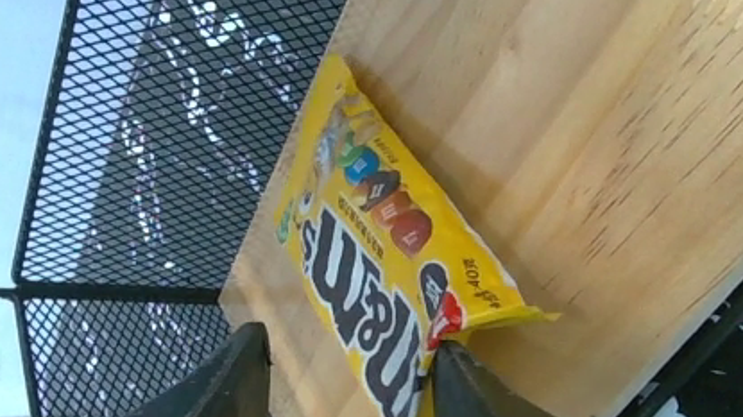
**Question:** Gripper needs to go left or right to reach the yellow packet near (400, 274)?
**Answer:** Confirmed: right.

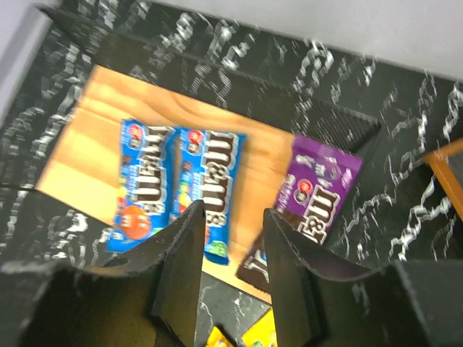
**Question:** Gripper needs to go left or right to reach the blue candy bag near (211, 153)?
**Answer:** Confirmed: left.

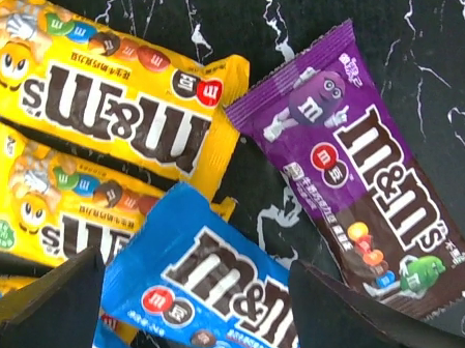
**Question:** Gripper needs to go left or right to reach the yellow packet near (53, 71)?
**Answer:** Confirmed: left.

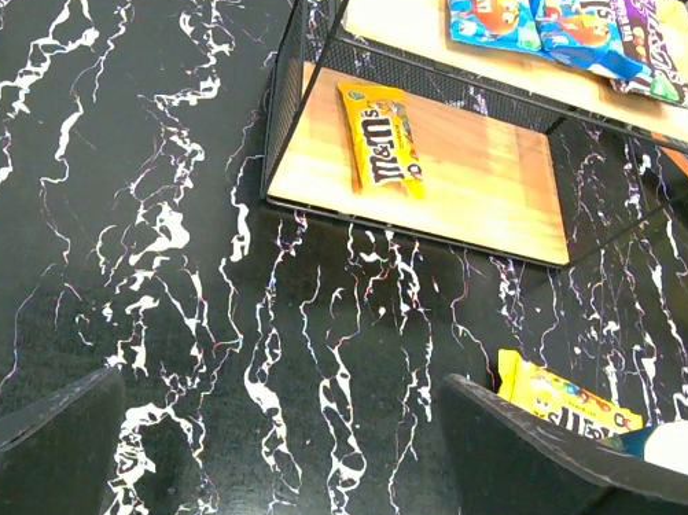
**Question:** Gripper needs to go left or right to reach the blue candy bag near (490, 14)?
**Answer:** Confirmed: right.

